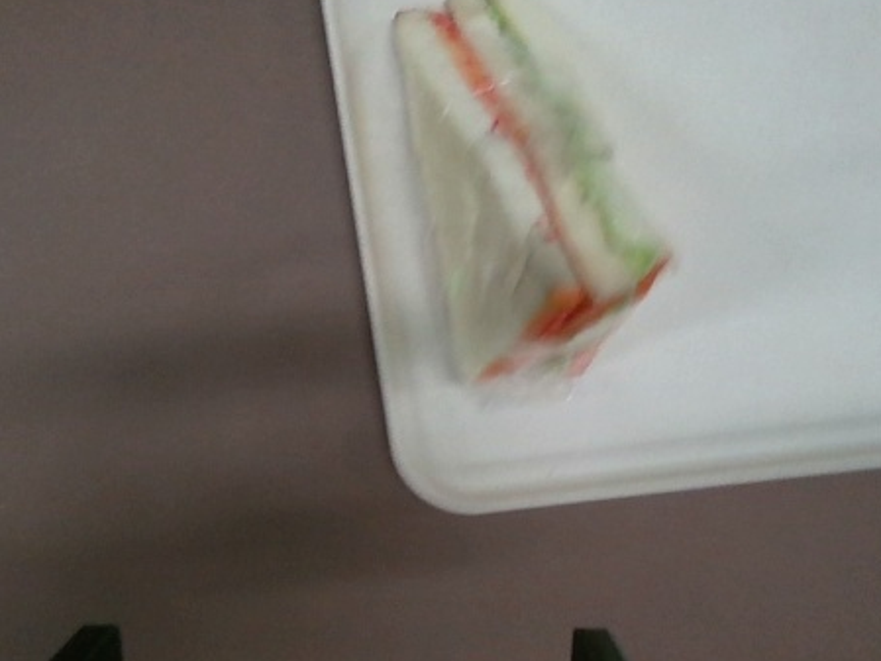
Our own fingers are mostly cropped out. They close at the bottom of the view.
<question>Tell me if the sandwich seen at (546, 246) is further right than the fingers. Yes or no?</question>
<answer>yes</answer>
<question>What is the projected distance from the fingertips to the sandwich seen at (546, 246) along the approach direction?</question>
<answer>3.9 in from the fingertips.</answer>
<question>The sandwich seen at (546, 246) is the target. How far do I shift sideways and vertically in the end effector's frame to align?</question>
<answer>Move 2.3 in to the right and 3.3 in up.</answer>
